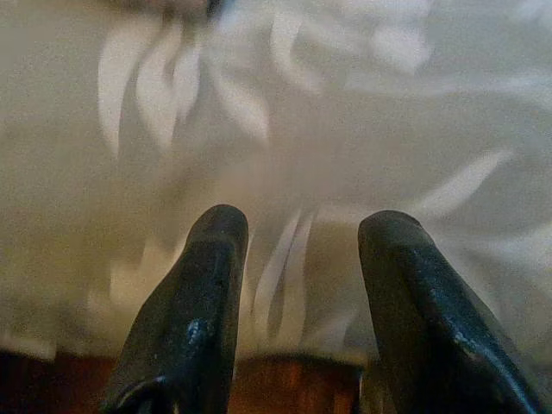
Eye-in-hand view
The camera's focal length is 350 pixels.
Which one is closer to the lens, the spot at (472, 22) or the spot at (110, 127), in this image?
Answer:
The spot at (110, 127) is in front.
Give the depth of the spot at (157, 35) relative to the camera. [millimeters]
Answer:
Depth: 166 millimetres.
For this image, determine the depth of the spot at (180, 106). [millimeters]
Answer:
Approximately 155 millimetres.
